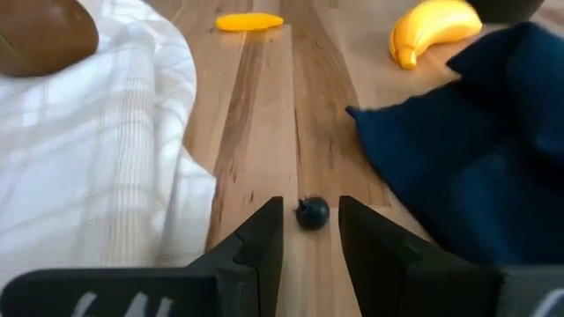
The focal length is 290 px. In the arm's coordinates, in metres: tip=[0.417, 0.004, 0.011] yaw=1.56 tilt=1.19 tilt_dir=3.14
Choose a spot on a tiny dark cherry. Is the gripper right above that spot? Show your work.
Tiny dark cherry: at (312, 212)
Spot straight below the gripper: (312, 231)
Offset right in the image ≈ 0.000 m
Offset up in the image ≈ 0.006 m
Image right, in the arm's axes = (cos(yaw), sin(yaw)) = (cos(1.56), sin(1.56)) = (0.011, 1.000)
Image up, in the arm's axes = (-sin(yaw), cos(yaw)) = (-1.000, 0.011)
Move = offset right · image right + offset up · image up = 0.000 · (0.011, 1.000) + 0.006 · (-1.000, 0.011) = (-0.006, 0.000) m
New position = tip + move = (0.417, 0.004) + (-0.006, 0.000) = (0.411, 0.004) m
Distance to move = √((-0.006)² + 0.000²) = 0.006 m
Lined up (within 0.02 m)? 0.006 < 0.02, so yes
